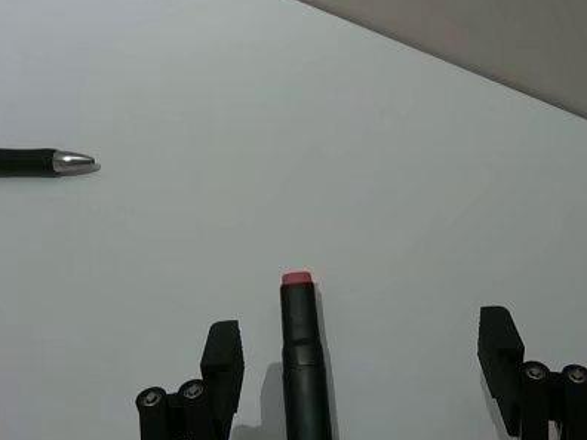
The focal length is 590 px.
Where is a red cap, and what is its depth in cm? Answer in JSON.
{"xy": [295, 277], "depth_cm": 23.4}
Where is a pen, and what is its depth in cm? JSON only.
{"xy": [306, 369], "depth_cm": 21.4}
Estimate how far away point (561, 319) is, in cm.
24.1
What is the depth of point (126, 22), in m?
0.338
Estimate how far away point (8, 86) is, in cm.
31.1
